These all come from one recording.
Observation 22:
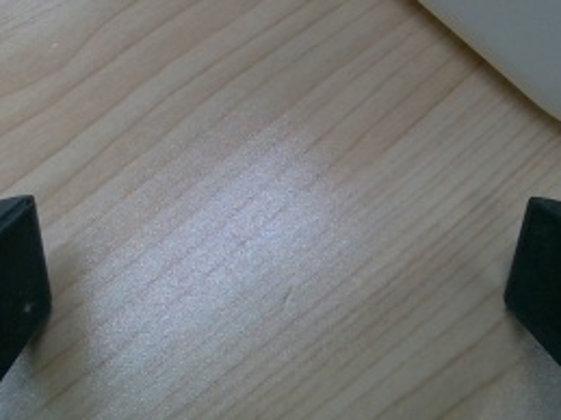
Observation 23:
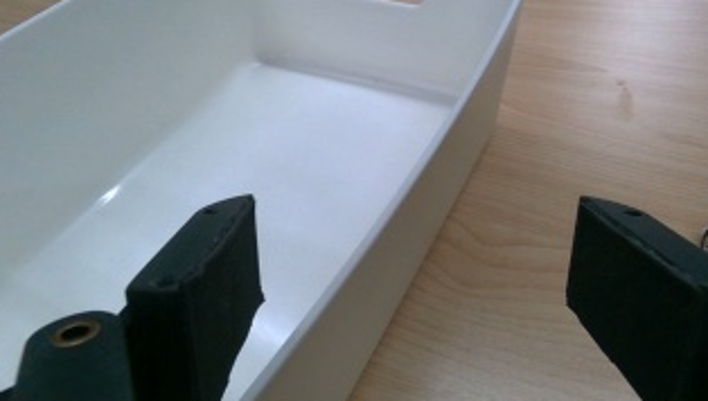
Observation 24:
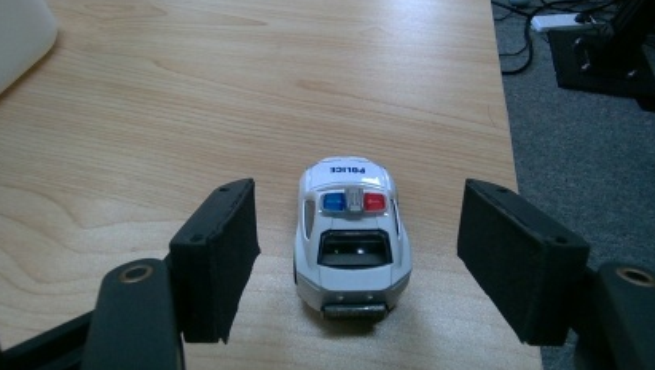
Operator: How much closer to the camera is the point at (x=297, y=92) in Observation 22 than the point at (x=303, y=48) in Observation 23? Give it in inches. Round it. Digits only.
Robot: 9
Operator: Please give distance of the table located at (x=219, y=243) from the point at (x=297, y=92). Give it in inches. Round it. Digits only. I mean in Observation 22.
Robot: 2
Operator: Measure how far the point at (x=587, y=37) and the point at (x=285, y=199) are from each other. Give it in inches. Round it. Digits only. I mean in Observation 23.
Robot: 9
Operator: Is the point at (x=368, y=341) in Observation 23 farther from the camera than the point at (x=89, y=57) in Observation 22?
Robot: yep
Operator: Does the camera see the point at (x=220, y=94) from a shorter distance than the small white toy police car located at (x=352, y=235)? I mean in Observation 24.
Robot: nope
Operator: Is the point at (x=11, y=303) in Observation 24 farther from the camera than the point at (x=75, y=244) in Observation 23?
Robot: nope
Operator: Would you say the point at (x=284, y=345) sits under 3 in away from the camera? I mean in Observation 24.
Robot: nope
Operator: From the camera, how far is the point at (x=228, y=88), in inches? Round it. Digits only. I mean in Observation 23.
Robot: 13
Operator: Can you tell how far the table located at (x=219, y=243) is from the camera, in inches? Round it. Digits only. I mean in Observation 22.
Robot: 4
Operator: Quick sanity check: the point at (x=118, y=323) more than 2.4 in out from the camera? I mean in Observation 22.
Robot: yep
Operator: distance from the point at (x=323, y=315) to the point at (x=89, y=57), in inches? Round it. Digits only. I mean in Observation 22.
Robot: 3
